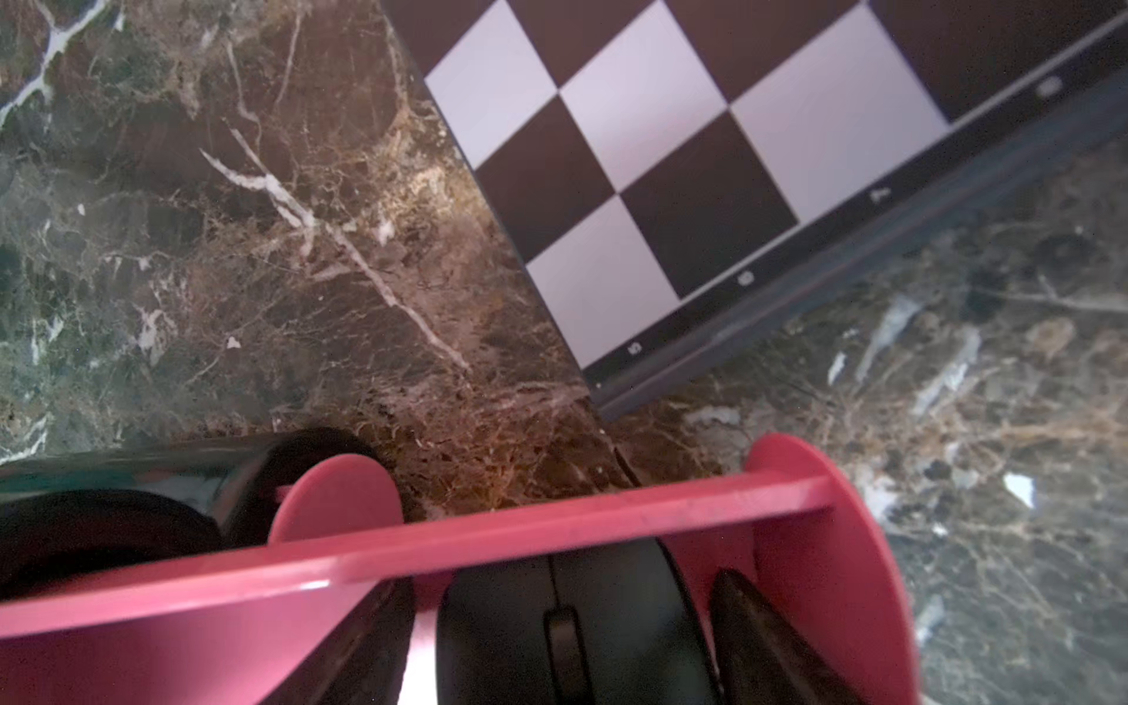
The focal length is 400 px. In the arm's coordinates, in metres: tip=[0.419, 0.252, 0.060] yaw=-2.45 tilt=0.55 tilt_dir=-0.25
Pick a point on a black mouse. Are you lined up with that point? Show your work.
Black mouse: pixel (581, 641)
Spot straight below the gripper: (560, 588)
Error right in the image ~ 0.010 m
Error up in the image ~ 0.002 m
Image right, in the arm's axes = (cos(yaw), sin(yaw)) = (cos(-2.45), sin(-2.45)) = (-0.770, -0.638)
Image up, in the arm's axes = (-sin(yaw), cos(yaw)) = (0.638, -0.770)
Move = error right * image right + error up * image up = 0.010 * (-0.770, -0.638) + 0.002 * (0.638, -0.770) = (-0.006, -0.008) m
Target = tip + move = (0.419, 0.252) + (-0.006, -0.008) = (0.413, 0.244) m
Length of the move = sqrt((-0.006)**2 + (-0.008)**2) = 0.010 m
Lined up (within 0.02 m)? 0.010 < 0.02, so yes
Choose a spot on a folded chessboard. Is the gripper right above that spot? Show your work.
Folded chessboard: pixel (702, 151)
Spot straight below the gripper: (560, 588)
Error right in the image ~ 0.030 m
Error up in the image ~ 0.093 m
Image right, in the arm's axes = (cos(yaw), sin(yaw)) = (cos(-2.45), sin(-2.45)) = (-0.770, -0.638)
Image up, in the arm's axes = (-sin(yaw), cos(yaw)) = (0.638, -0.770)
Move = error right * image right + error up * image up = 0.030 * (-0.770, -0.638) + 0.093 * (0.638, -0.770) = (0.036, -0.091) m
Target = tip + move = (0.419, 0.252) + (0.036, -0.091) = (0.455, 0.161) m
Length of the move = sqrt(0.036**2 + (-0.091)**2) = 0.098 m
Lined up (within 0.02 m)? 0.098 >= 0.02, so no
